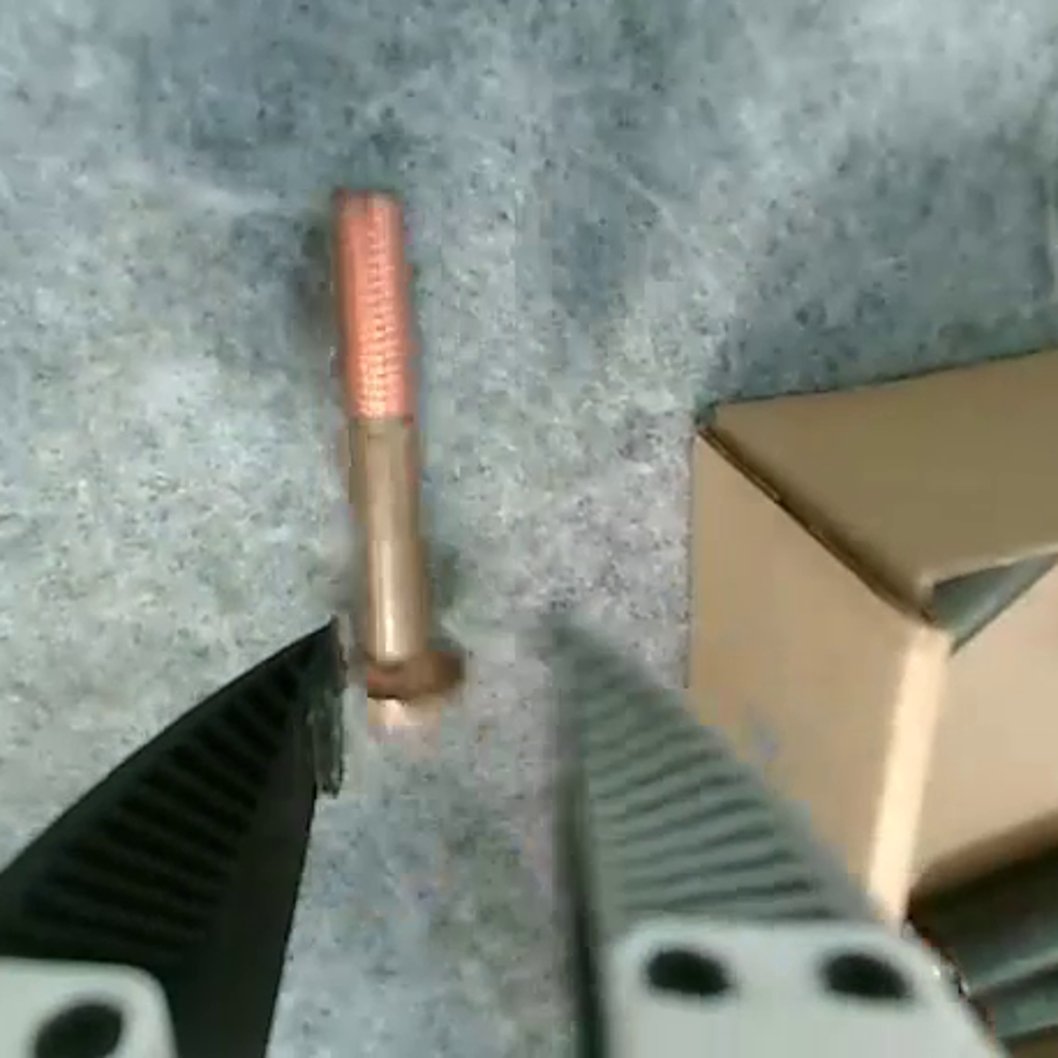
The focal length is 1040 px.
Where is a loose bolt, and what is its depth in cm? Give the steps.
Pixel: (386, 481)
Endpoints: (353, 193), (417, 698)
Span in pixels = √((417 − 353)² + (698 − 193)²) = 509 px
Physical span ≈ 7.4 cm
Depth = focal length × physical span ÷ span in pixels = 1040 × 7.4 ÷ 509 = 15.1 cm
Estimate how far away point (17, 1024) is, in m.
0.071
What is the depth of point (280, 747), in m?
0.111
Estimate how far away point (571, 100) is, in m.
0.133
